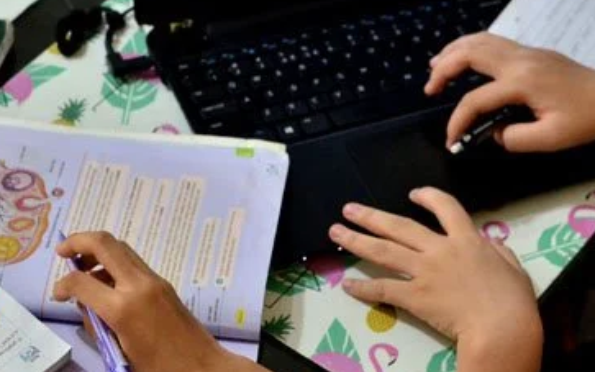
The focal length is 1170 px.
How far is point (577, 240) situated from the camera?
907 millimetres

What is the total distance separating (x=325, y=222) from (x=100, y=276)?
178 mm

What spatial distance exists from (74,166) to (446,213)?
29 centimetres

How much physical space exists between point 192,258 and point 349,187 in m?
0.14

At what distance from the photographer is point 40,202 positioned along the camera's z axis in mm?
875

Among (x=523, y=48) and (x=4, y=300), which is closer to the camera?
(x=4, y=300)

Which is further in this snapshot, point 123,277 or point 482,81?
point 482,81

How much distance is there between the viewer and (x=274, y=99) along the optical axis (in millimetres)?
949

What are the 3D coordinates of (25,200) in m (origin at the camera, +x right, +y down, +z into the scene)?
(-0.21, 0.01, 0.88)

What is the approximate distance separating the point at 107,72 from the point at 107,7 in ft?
0.25

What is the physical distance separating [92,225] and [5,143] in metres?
0.11

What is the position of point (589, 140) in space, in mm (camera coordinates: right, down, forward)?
(236, -37, 949)

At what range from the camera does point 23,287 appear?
83cm

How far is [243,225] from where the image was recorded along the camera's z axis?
34.1 inches

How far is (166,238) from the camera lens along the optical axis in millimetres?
859

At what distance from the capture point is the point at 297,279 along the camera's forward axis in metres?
0.87

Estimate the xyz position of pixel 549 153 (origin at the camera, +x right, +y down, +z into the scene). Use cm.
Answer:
(20, -3, 95)

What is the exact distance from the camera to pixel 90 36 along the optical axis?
1.02 meters

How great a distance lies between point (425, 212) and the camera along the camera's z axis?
2.97 feet

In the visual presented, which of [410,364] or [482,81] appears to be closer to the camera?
[410,364]

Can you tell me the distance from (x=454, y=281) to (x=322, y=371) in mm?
116
